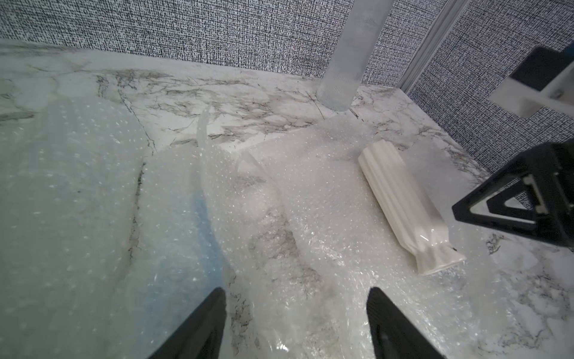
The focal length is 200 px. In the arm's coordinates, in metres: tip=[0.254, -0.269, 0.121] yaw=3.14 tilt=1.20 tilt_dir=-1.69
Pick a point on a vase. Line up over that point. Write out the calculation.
Vase: pixel (404, 199)
Going straight down, the gripper lands at: (257, 330)
Gap right in the picture ≈ 0.178 m
Gap up in the picture ≈ 0.140 m
Picture right, in the arm's axes = (cos(yaw), sin(yaw)) = (cos(3.14), sin(3.14)) = (-1.000, 0.002)
Picture up, in the arm's axes = (-sin(yaw), cos(yaw)) = (-0.002, -1.000)
Move = gap right × picture right + gap up × picture up = 0.178 × (-1.000, 0.002) + 0.140 × (-0.002, -1.000) = (-0.178, -0.140) m
Goal = tip + move = (0.254, -0.269) + (-0.178, -0.140) = (0.076, -0.409) m
Distance to move = √((-0.178)² + (-0.140)²) = 0.226 m
Lined up to begin with (within 0.02 m)? 0.226 ≥ 0.02, so no
